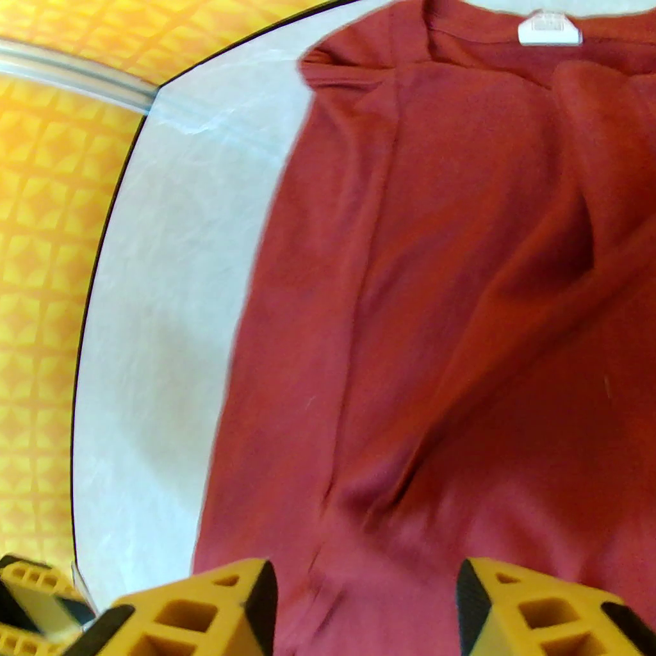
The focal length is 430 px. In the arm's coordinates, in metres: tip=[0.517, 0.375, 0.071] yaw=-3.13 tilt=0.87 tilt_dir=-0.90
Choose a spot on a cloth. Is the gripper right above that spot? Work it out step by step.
Cloth: pixel (498, 347)
Going straight down, the gripper lands at: (440, 525)
Offset right in the picture ≈ 0.021 m
Offset up in the picture ≈ 0.054 m
Picture right, in the arm's axes = (cos(yaw), sin(yaw)) = (cos(-3.13), sin(-3.13)) = (-1.000, -0.012)
Picture up, in the arm's axes = (-sin(yaw), cos(yaw)) = (0.012, -1.000)
Move = offset right × picture right + offset up × picture up = 0.021 × (-1.000, -0.012) + 0.054 × (0.012, -1.000) = (-0.020, -0.054) m
New position = tip + move = (0.517, 0.375) + (-0.020, -0.054) = (0.497, 0.321) m
Distance to move = √((-0.020)² + (-0.054)²) = 0.058 m
Lined up (within 0.02 m)? 0.058 ≥ 0.02, so no
